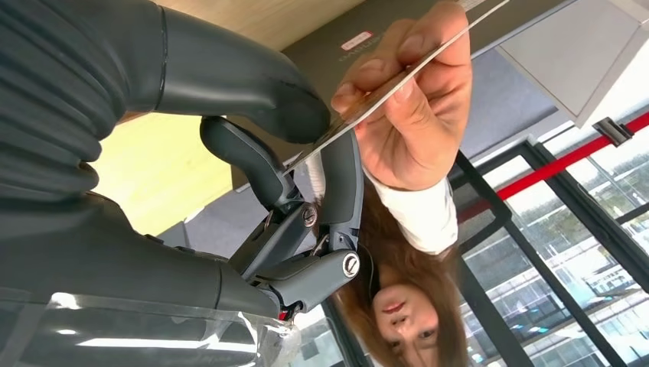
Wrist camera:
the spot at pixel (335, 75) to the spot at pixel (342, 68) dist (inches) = 0.5
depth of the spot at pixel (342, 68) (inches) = 14.4
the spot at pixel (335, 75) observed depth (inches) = 14.2
